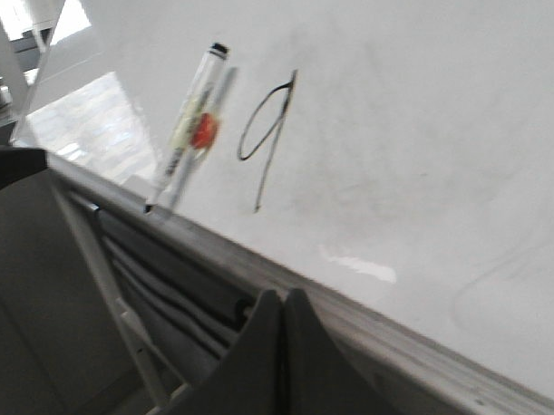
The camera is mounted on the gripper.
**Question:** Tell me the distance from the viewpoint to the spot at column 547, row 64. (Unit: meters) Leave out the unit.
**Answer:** 0.187

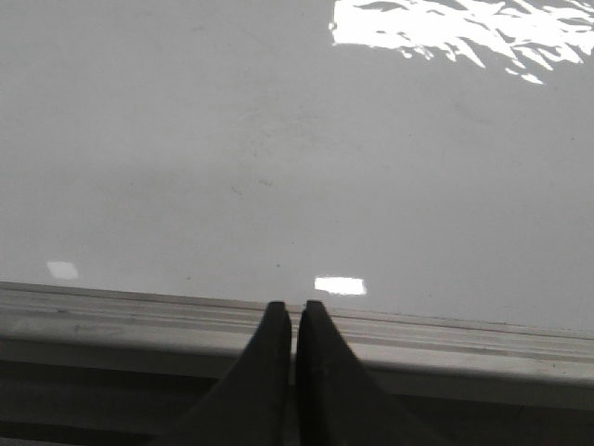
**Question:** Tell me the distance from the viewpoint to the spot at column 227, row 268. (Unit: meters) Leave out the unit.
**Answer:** 0.178

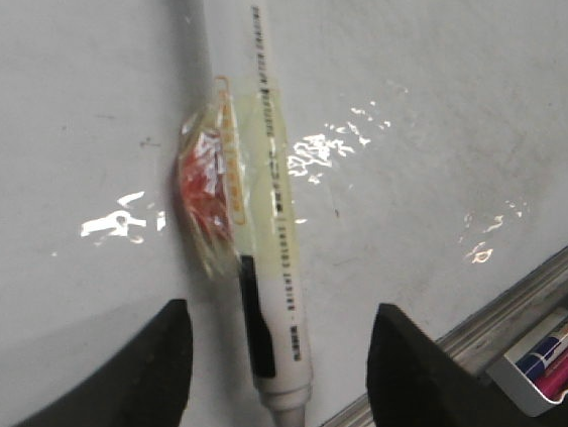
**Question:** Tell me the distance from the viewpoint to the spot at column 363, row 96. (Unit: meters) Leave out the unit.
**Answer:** 0.171

